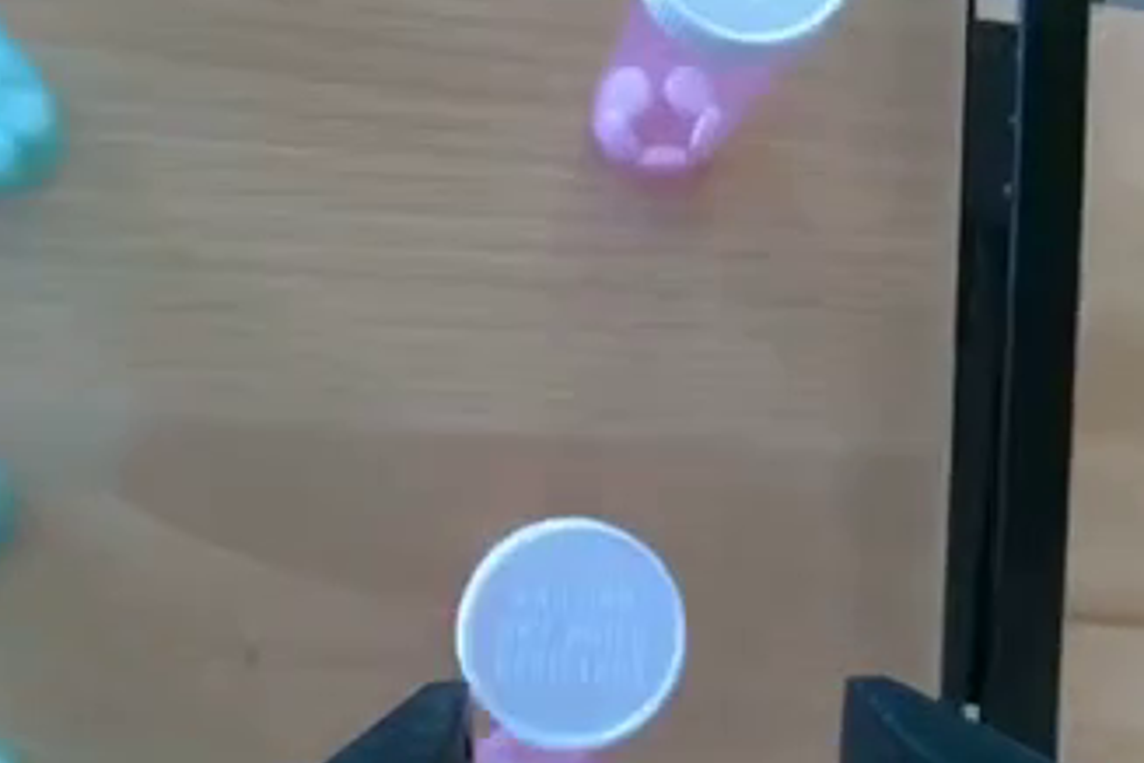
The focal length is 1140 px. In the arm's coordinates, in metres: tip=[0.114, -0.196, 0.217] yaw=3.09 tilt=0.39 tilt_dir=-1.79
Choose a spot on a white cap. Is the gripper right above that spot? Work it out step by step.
White cap: pixel (572, 610)
Where the gripper would land: (644, 694)
Error right in the picture ≈ -0.009 m
Error up in the picture ≈ 0.010 m
Picture right, in the arm's axes = (cos(yaw), sin(yaw)) = (cos(3.09), sin(3.09)) = (-0.999, 0.052)
Picture up, in the arm's axes = (-sin(yaw), cos(yaw)) = (-0.052, -0.999)
Move = error right * picture right + error up * picture up = -0.009 * (-0.999, 0.052) + 0.010 * (-0.052, -0.999) = (0.008, -0.010) m
Target = tip + move = (0.114, -0.196) + (0.008, -0.010) = (0.122, -0.206) m
Length of the move = sqrt(0.008^2 + (-0.010)^2) = 0.013 m
Lined up (within 0.02 m)? 0.013 < 0.02, so yes
